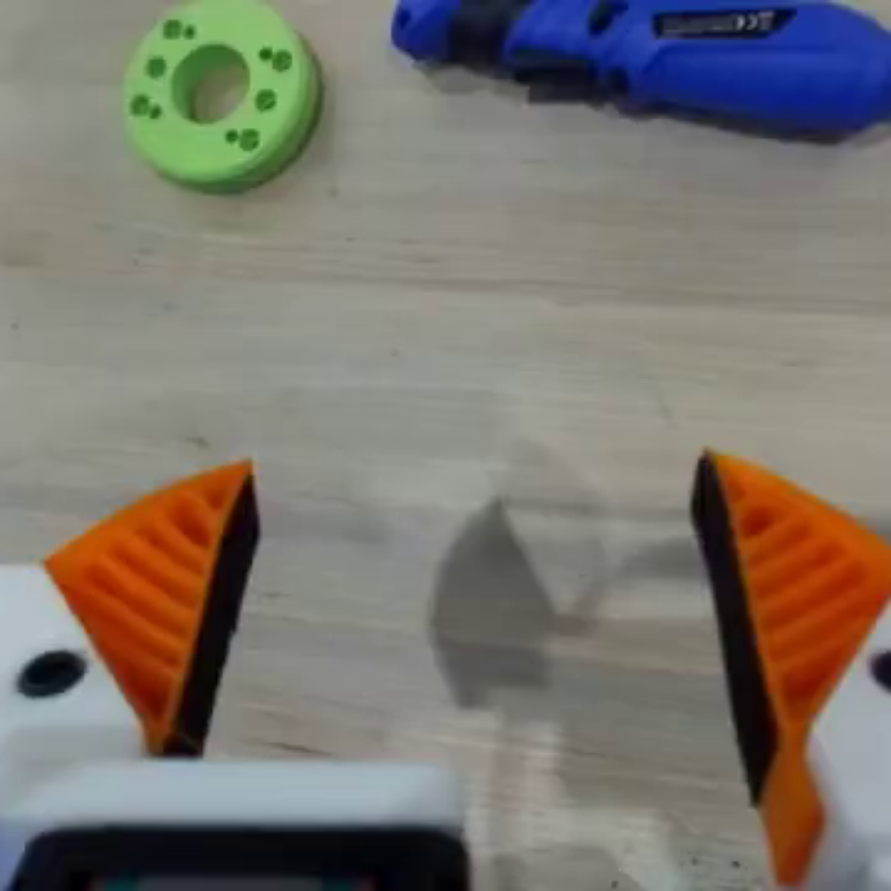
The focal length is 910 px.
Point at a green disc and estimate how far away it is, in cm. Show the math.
Position in the image: (223, 152)
Endpoints: (124, 95), (318, 95)
Span in pixels = 318 - 124 = 194 px
Physical span ≈ 9.0 cm
Depth = focal length · physical span / span in pixels = 910 · 9.0 / 194 = 42.2 cm
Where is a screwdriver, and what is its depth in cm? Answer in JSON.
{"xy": [795, 65], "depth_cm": 33.4}
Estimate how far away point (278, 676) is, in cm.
38.7
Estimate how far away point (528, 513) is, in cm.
37.4
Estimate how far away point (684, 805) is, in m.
0.349
